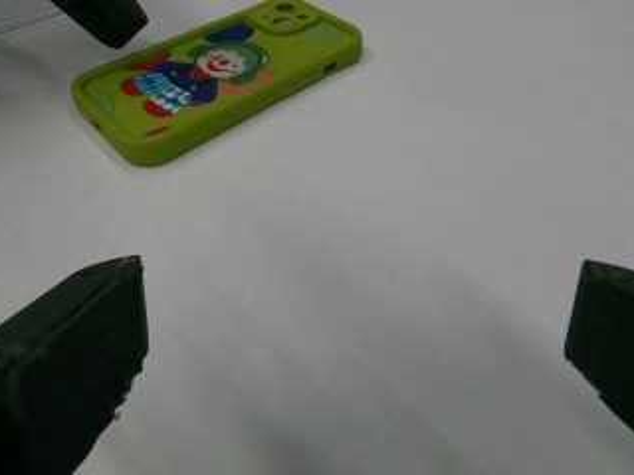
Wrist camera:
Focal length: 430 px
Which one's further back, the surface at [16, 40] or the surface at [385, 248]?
the surface at [16, 40]
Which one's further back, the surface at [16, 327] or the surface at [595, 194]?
the surface at [595, 194]
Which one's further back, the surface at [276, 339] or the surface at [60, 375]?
the surface at [276, 339]
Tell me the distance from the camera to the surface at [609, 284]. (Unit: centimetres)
approx. 7.8cm
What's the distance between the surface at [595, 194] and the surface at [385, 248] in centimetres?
approx. 9.9cm
